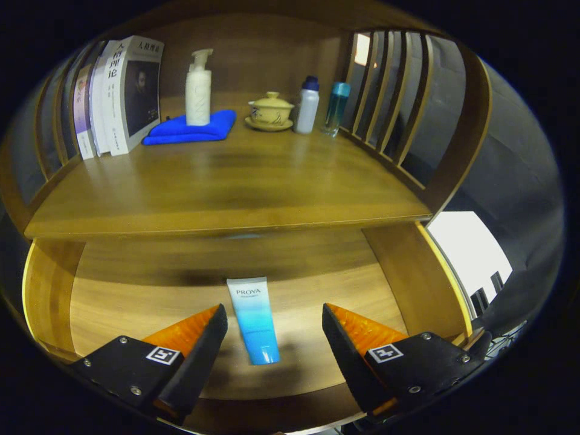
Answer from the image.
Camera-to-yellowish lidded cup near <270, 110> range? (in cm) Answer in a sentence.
In this image, the depth of the yellowish lidded cup near <270, 110> is roughly 27.6 centimeters.
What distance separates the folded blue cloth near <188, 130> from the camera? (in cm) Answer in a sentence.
The depth of the folded blue cloth near <188, 130> is 24.2 centimeters.
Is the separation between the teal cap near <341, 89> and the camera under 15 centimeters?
No.
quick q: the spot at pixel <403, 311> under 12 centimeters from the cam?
No.
